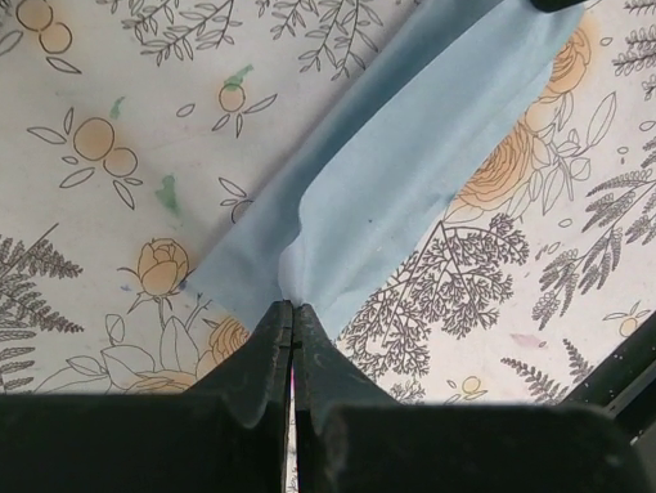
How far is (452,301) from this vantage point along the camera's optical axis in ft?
0.623

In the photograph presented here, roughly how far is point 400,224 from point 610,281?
0.327ft

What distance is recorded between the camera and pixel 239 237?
0.161 metres

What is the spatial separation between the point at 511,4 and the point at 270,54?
0.075 m

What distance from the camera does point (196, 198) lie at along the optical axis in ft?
0.515

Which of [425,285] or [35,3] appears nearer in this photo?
[35,3]

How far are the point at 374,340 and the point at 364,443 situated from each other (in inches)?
6.08

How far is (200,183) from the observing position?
0.156 meters

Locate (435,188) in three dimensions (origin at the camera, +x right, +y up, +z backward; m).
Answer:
(0.036, 0.019, -0.170)

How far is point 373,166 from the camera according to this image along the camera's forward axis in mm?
158

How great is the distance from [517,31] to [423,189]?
2.17 inches

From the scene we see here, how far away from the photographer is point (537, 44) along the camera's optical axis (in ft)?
0.519

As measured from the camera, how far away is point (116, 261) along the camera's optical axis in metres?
0.154

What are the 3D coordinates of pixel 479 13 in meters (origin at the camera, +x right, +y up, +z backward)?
(0.049, 0.076, -0.166)

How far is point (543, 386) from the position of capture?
0.688 feet

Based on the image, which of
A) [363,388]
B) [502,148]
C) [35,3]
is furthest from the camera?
[502,148]

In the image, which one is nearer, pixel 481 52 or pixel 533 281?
pixel 481 52

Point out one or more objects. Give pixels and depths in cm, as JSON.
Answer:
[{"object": "pale blue cloth", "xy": [399, 183], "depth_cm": 16.0}]
